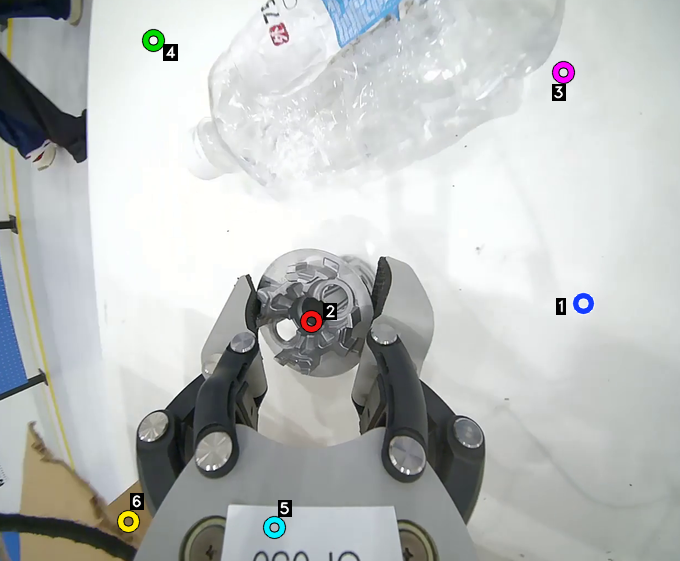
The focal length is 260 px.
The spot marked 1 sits 5 in from the camera.
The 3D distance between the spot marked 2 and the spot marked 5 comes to 3 in.
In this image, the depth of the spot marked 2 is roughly 5 in.
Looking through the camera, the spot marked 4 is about 7 in away.
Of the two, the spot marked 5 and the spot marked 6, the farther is the spot marked 6.
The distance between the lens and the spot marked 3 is 4 in.
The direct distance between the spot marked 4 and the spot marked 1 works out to 13 in.
